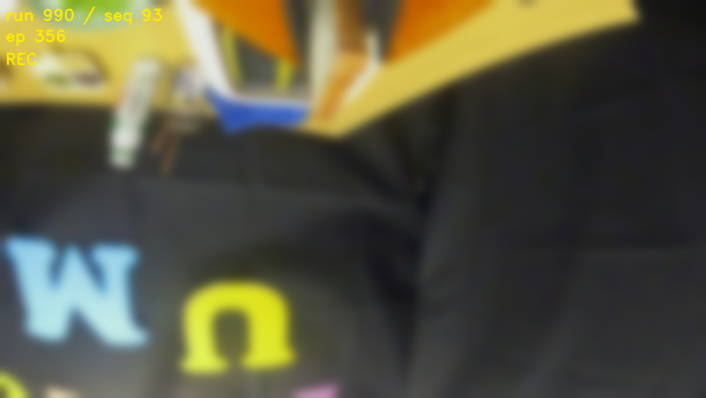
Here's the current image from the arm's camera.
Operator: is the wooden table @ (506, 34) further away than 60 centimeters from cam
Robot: no
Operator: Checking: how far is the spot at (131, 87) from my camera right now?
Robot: ~33.8 centimeters
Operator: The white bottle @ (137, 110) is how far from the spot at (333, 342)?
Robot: ~80.6 centimeters
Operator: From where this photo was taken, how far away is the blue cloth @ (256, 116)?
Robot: ~48.6 centimeters
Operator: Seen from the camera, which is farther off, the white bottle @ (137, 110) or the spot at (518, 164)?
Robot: the spot at (518, 164)
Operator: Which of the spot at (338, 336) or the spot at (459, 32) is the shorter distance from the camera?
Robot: the spot at (459, 32)
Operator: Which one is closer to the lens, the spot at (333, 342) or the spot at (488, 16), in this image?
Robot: the spot at (488, 16)
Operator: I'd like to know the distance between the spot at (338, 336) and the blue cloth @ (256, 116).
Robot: ~70.1 centimeters
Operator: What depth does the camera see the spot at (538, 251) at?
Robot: ~63.5 centimeters
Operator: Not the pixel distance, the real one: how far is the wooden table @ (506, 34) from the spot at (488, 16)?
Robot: ~5.4 centimeters
